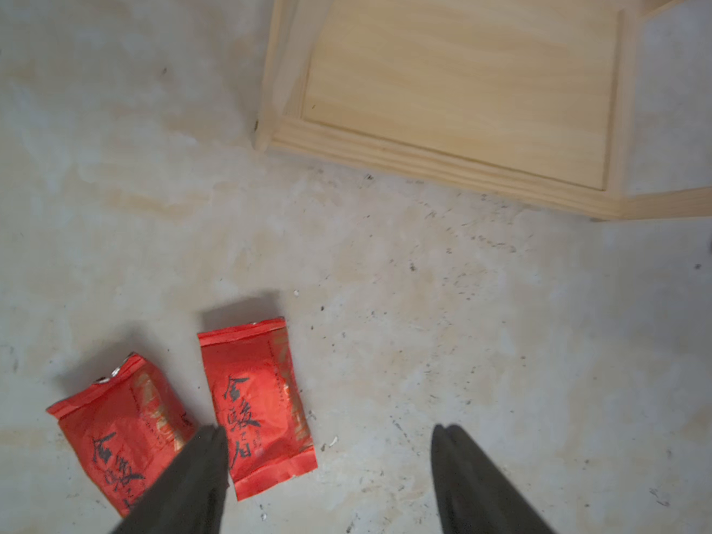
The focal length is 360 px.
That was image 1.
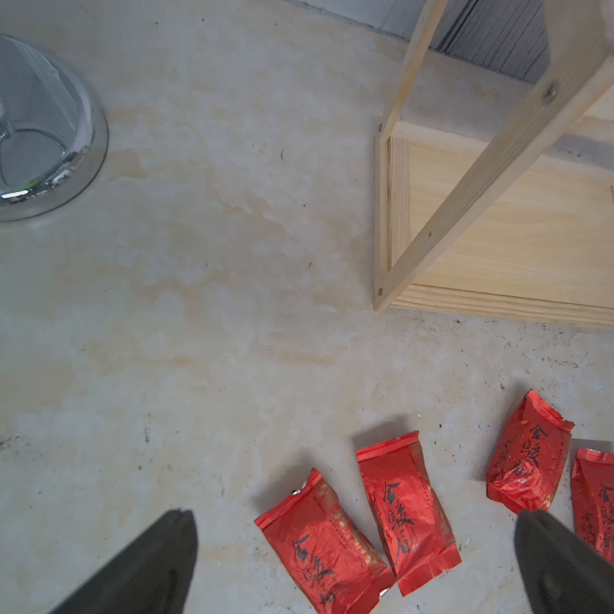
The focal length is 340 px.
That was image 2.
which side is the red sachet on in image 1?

left

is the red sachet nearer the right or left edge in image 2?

right

